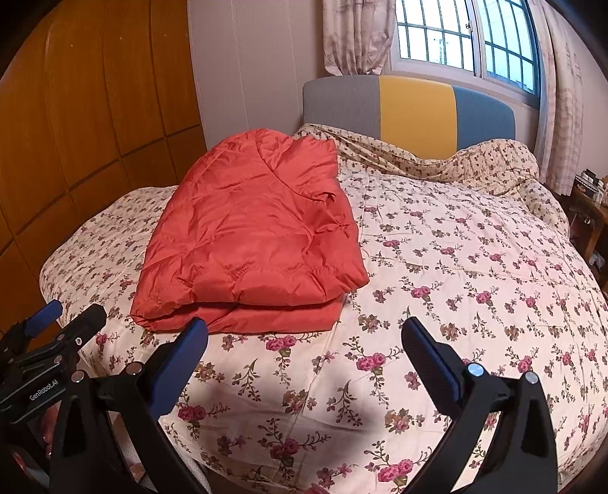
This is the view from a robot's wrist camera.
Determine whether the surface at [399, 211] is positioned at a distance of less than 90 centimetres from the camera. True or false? True
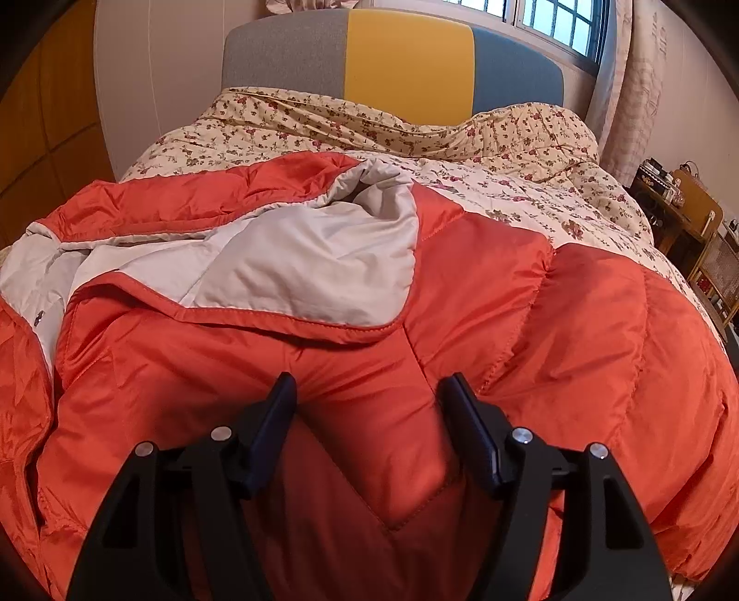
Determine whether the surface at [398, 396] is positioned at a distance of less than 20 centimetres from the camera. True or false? True
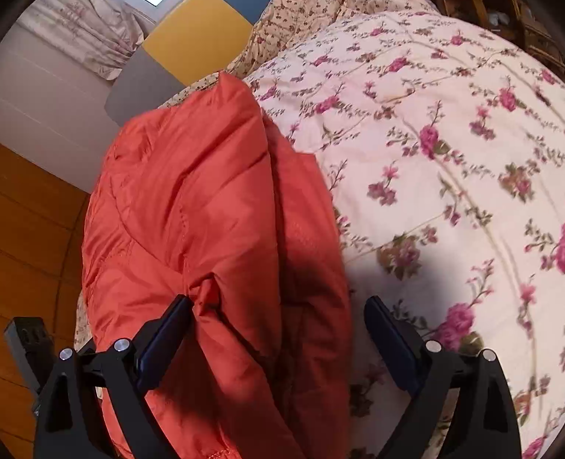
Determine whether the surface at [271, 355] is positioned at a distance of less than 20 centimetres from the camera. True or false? True
